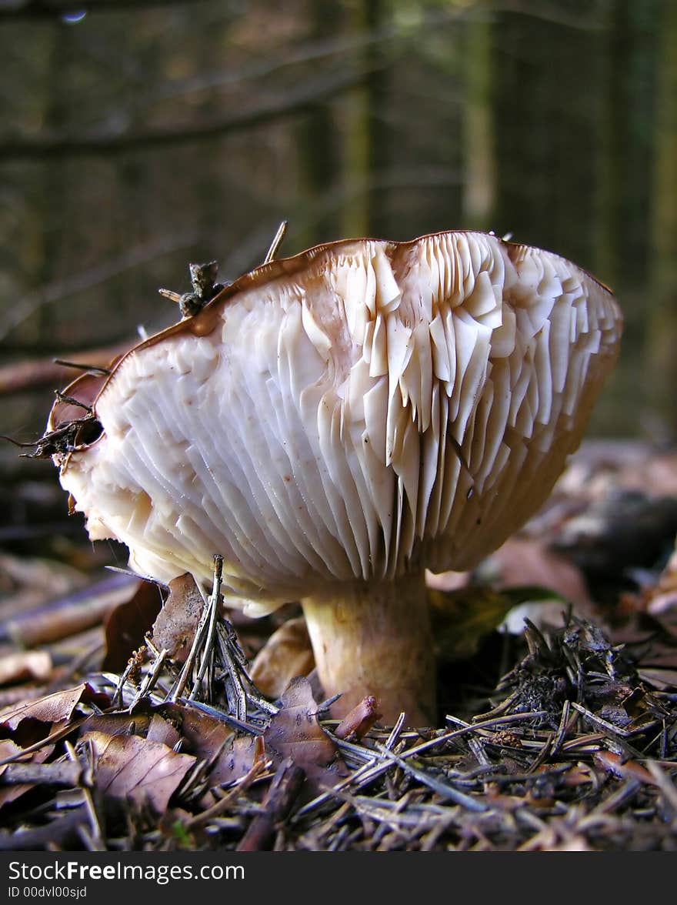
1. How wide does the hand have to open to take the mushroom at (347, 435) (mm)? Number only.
92
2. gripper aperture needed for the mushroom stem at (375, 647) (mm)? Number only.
24
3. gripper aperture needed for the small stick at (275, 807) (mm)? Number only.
4
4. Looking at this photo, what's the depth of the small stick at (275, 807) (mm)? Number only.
143
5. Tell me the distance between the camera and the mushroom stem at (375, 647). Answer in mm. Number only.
188
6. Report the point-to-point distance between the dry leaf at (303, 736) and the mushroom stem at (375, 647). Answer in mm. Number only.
33
